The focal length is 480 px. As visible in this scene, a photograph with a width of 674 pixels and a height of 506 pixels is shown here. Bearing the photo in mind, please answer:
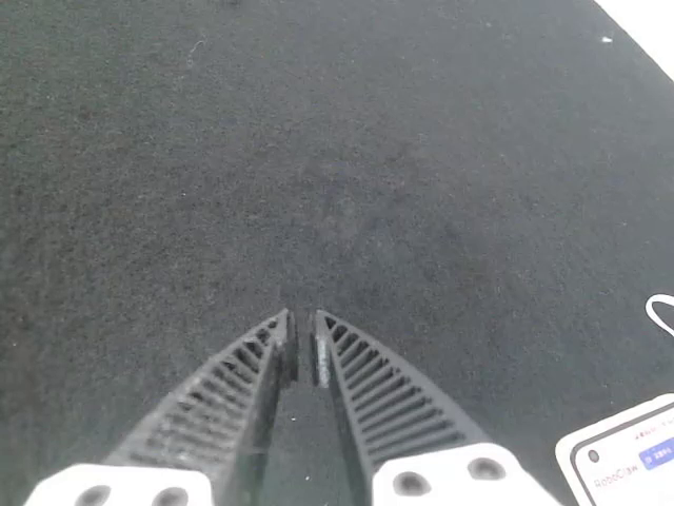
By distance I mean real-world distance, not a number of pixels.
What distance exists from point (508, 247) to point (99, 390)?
213 millimetres

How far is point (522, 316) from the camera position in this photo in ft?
0.810

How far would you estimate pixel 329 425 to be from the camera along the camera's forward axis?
8.06 inches

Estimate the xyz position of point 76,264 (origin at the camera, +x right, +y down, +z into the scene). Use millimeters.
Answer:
(-115, 7, 220)

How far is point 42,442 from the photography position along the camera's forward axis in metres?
0.185

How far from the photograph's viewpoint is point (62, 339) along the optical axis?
0.204m

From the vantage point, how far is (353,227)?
254mm

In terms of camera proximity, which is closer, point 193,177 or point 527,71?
point 193,177

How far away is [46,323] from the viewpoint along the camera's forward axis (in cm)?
20.6

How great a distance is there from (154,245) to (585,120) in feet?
0.947

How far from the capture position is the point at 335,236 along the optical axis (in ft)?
0.819

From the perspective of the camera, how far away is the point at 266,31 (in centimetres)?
30.6

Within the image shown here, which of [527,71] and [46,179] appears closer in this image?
[46,179]

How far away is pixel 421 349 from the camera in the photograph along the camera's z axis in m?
0.229

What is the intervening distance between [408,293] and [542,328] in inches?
2.84

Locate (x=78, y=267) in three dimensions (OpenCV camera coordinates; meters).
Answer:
(-0.114, 0.008, 0.219)

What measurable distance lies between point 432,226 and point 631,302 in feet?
0.388

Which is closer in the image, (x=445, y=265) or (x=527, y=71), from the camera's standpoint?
(x=445, y=265)

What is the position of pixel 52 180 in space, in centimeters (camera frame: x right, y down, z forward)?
(-13.5, -3.3, 23.6)

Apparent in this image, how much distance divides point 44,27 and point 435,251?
0.844 ft

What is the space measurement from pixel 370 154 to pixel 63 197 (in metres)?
0.161
